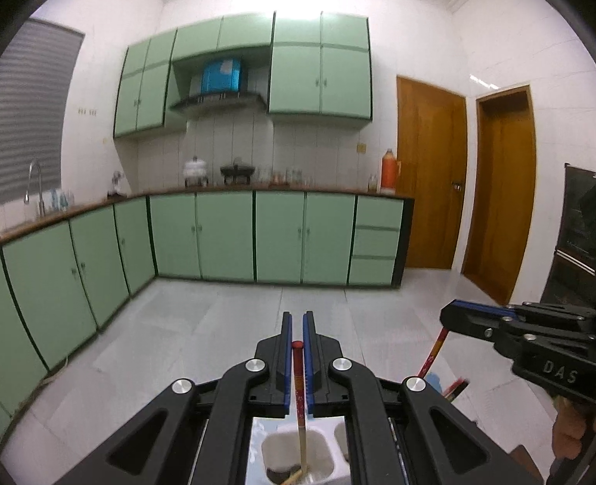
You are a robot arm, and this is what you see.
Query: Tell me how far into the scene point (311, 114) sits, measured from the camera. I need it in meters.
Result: 1.597 m
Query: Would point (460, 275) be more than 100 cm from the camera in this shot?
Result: yep
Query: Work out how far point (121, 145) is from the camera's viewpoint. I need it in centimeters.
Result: 176.6 cm
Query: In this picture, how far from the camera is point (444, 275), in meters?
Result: 2.203 m
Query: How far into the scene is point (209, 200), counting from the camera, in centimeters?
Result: 168.9 cm
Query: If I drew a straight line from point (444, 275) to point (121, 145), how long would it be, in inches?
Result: 143.6 in
